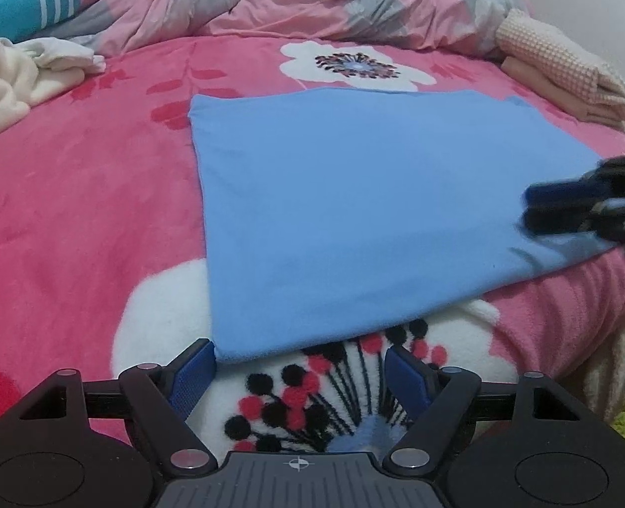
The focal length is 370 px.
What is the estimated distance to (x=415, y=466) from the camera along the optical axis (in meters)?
0.060

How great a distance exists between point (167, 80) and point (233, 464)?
1.547 feet

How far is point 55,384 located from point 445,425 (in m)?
0.100

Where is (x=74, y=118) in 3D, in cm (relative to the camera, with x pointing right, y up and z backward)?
(-25.9, 15.2, -32.8)

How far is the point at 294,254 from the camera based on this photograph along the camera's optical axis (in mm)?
193

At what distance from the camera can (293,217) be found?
216mm

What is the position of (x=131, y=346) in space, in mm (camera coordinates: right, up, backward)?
(-81, -41, -149)

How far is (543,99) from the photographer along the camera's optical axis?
58.8 cm

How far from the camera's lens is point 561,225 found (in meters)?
0.188

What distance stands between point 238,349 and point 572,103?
28.84 inches

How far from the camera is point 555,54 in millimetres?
527

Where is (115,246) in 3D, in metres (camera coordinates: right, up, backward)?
(-0.111, 0.005, -0.189)

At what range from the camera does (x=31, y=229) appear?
0.627ft

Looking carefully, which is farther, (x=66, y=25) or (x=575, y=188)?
(x=66, y=25)

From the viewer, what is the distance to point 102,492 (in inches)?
1.83

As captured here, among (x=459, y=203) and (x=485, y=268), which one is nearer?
(x=485, y=268)

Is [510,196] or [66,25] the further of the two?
[66,25]

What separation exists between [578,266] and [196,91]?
1.370 ft

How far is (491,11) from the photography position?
63.4 centimetres

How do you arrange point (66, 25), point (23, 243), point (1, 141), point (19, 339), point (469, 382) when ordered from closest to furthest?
point (469, 382), point (19, 339), point (23, 243), point (1, 141), point (66, 25)

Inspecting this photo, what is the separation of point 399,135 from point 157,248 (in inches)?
8.77

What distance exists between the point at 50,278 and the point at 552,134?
538mm

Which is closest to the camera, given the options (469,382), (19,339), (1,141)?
(469,382)
